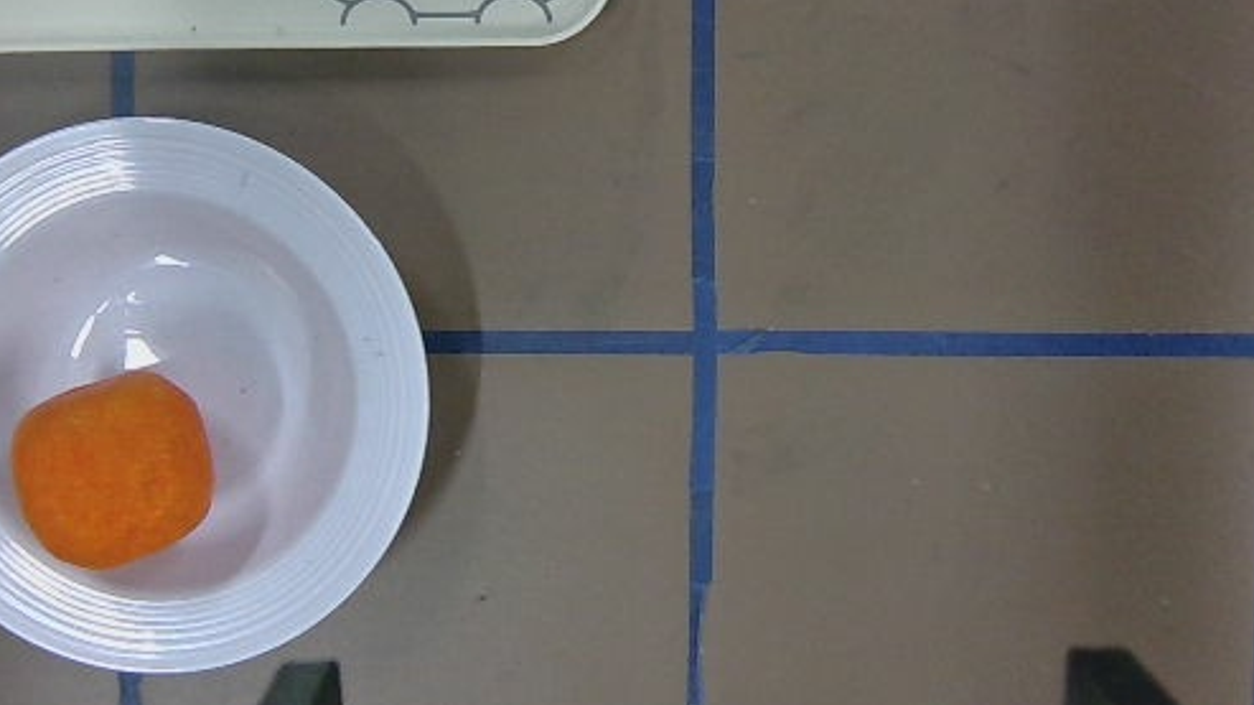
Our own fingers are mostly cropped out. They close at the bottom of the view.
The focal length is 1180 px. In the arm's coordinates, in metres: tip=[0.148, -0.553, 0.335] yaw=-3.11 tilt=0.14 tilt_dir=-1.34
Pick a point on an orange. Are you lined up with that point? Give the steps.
Orange: pixel (108, 456)
Spot straight below the gripper: (663, 407)
Gap right in the image ≈ -0.207 m
Gap up in the image ≈ -0.006 m
Image right, in the arm's axes = (cos(yaw), sin(yaw)) = (cos(-3.11), sin(-3.11)) = (-1.000, -0.032)
Image up, in the arm's axes = (-sin(yaw), cos(yaw)) = (0.032, -1.000)
Move = gap right × image right + gap up × image up = -0.207 × (-1.000, -0.032) + (-0.006) × (0.032, -1.000) = (0.207, 0.013) m
Target = tip + move = (0.148, -0.553) + (0.207, 0.013) = (0.355, -0.540) m
Distance to move = √(0.207² + 0.013²) = 0.207 m
Lined up (within 0.02 m)? 0.207 ≥ 0.02, so no
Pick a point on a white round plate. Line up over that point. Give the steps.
White round plate: pixel (171, 248)
Spot straight below the gripper: (663, 407)
Gap right in the image ≈ -0.202 m
Gap up in the image ≈ 0.072 m
Image right, in the arm's axes = (cos(yaw), sin(yaw)) = (cos(-3.11), sin(-3.11)) = (-1.000, -0.032)
Image up, in the arm's axes = (-sin(yaw), cos(yaw)) = (0.032, -1.000)
Move = gap right × image right + gap up × image up = -0.202 × (-1.000, -0.032) + 0.072 × (0.032, -1.000) = (0.204, -0.066) m
Target = tip + move = (0.148, -0.553) + (0.204, -0.066) = (0.352, -0.619) m
Distance to move = √(0.204² + (-0.066)²) = 0.214 m
Lined up already (within 0.02 m)? 0.214 ≥ 0.02, so no
